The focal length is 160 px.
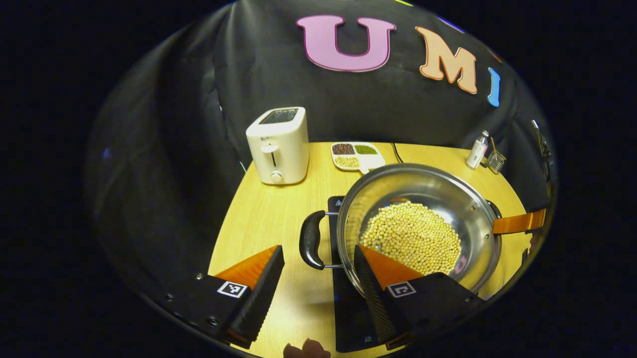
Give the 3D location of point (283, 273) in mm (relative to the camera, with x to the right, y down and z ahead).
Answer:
(-59, 174, 219)

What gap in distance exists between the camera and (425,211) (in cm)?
24.2

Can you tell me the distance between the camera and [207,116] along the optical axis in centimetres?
39.6

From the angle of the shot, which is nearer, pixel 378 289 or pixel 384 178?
pixel 378 289

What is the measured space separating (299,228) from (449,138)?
0.753 metres

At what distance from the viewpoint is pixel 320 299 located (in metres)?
0.181

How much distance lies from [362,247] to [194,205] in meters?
0.547

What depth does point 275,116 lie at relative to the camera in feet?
1.289

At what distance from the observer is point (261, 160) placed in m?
0.336

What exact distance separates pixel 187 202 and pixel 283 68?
0.577 metres

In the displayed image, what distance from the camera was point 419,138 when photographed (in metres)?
0.539

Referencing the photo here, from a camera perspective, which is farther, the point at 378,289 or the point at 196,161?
the point at 196,161

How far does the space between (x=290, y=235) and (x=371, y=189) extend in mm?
177

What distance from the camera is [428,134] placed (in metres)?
0.517

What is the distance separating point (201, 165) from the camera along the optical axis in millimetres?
439

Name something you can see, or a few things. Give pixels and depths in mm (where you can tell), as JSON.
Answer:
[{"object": "pot", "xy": [477, 219]}, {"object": "cooktop", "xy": [348, 308]}, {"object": "bench", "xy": [263, 219], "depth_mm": 312}]

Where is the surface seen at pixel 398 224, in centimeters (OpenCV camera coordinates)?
(13.0, 8.0, 22.7)
